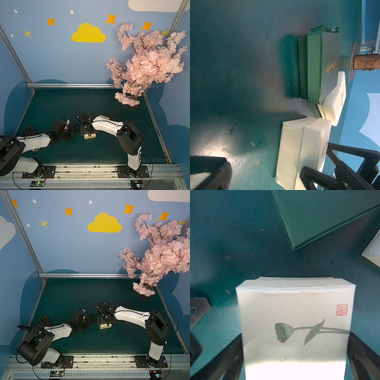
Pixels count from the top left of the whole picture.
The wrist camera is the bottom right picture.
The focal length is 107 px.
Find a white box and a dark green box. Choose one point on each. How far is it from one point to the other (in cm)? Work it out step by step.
White box: at (294, 325), depth ≈ 8.0 cm
Dark green box: at (322, 214), depth ≈ 8.1 cm
Gap across the image ≈ 8.1 cm
Depth gap = 8.1 - 8.0 = 0.1 cm
Straight-line distance = sqrt(gap across the image^2 + depth gap^2) = sqrt(8.1^2 + 0.1^2) = 8.1 cm
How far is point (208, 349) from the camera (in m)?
0.151
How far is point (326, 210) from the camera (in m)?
0.080
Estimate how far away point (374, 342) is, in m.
0.137
